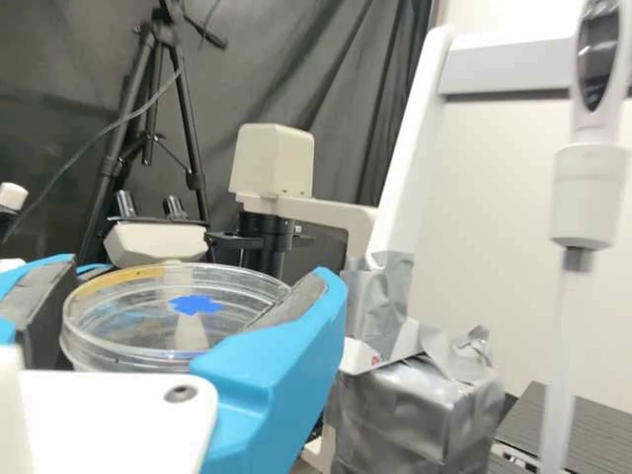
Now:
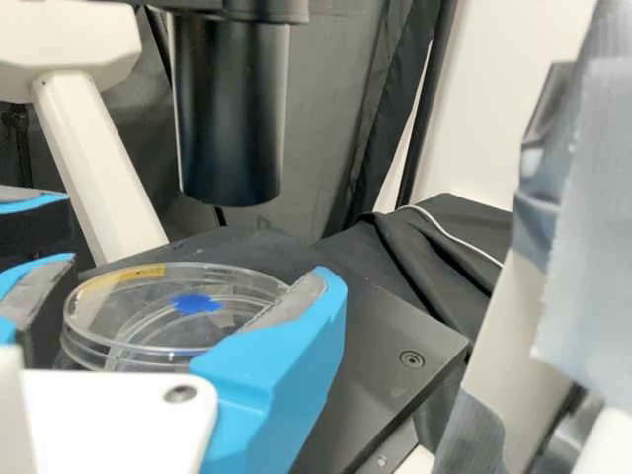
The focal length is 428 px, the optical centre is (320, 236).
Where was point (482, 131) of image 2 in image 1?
[429, 306]
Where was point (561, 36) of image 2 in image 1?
[472, 243]
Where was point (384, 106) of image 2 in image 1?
hidden
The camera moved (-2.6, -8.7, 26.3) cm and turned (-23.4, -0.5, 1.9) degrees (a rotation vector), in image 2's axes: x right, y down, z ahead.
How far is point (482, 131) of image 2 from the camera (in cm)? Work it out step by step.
In image 1: (429, 306)
Lens distortion: small
With the camera's turn undone = (429, 306) rotated by (23.4, 0.5, -1.9) degrees = (435, 125)
Parallax in x = 435 - 482 = -47 px
Pixels from centre = 435 - 320 = 115 px
Depth = (focal length * move right - pixels from centre * move ahead) / parallax = (428 * (-2.6) - 115 * 26.3) / (-47) = (-1112.8 - 3024.5) / (-47) = -4137.3 / (-47) = 88.0 cm
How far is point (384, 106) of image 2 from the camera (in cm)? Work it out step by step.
In image 1: hidden, so can't triangulate
Depth by eye ~ 102.4 cm
